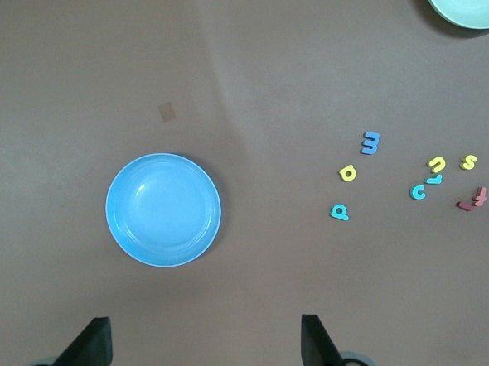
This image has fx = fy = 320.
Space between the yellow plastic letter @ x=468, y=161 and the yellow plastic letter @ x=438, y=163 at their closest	26 mm
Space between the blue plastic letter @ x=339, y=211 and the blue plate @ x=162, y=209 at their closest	192 mm
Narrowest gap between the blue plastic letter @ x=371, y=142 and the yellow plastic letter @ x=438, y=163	94 mm
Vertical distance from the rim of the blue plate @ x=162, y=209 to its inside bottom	19 mm
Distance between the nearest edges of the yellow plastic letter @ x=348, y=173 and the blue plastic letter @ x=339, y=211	41 mm
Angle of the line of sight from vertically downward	5 degrees
